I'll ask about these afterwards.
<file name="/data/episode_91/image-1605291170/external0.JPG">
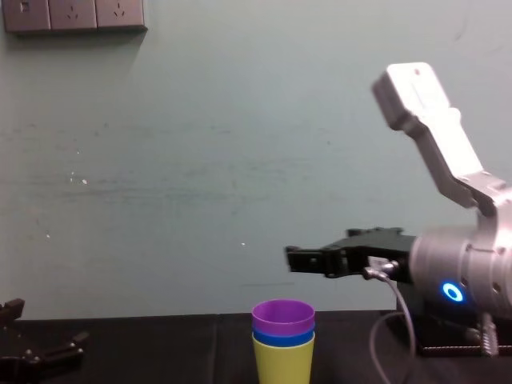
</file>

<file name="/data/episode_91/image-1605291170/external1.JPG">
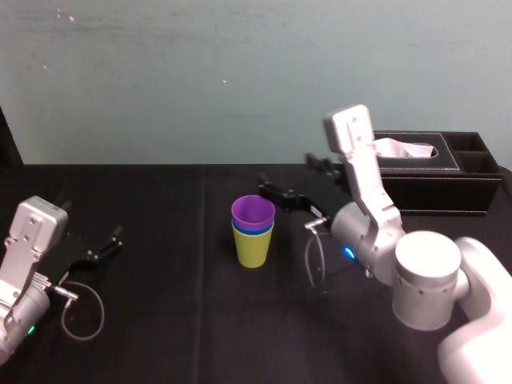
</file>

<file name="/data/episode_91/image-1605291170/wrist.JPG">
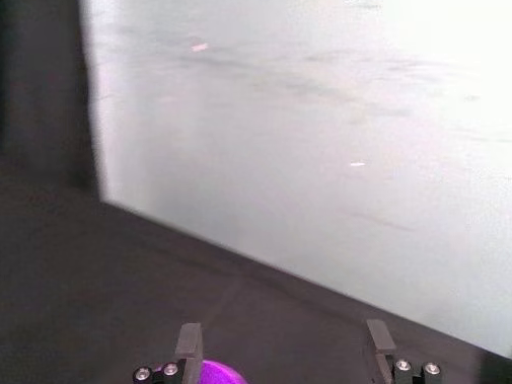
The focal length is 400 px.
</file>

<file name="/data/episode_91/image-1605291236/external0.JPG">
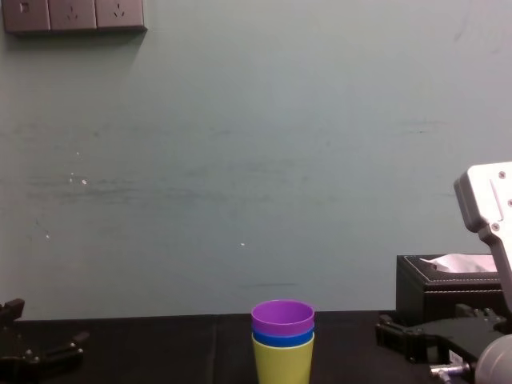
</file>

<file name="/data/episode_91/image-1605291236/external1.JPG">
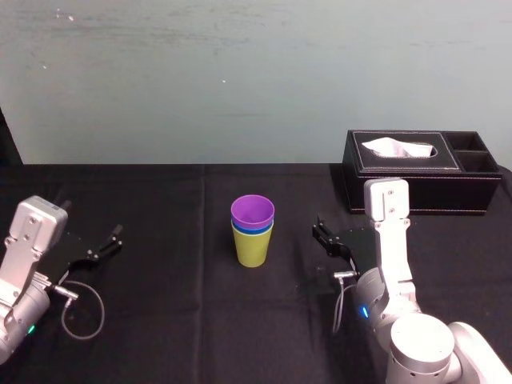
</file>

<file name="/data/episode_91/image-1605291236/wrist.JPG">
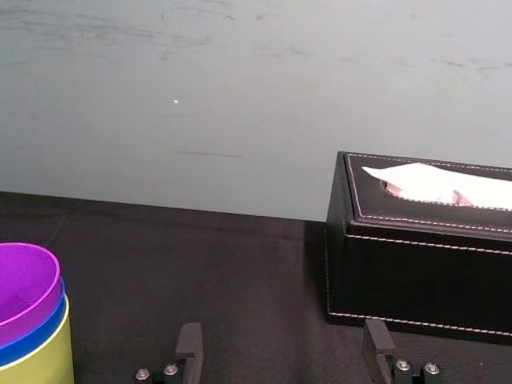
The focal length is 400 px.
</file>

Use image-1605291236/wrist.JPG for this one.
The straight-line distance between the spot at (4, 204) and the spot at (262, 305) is 12.3in.
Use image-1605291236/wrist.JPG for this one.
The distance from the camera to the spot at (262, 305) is 12.8in.
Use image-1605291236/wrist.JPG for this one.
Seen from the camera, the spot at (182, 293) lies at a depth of 13.1in.
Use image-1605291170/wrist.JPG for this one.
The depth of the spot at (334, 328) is 15.6in.
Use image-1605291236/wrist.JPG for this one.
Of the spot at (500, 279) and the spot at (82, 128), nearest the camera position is the spot at (500, 279).
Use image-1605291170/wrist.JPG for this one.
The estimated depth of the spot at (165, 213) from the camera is 37.3in.
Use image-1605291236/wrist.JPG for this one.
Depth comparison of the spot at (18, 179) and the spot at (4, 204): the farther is the spot at (18, 179).
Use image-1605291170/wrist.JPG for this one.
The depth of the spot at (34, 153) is 32.0in.
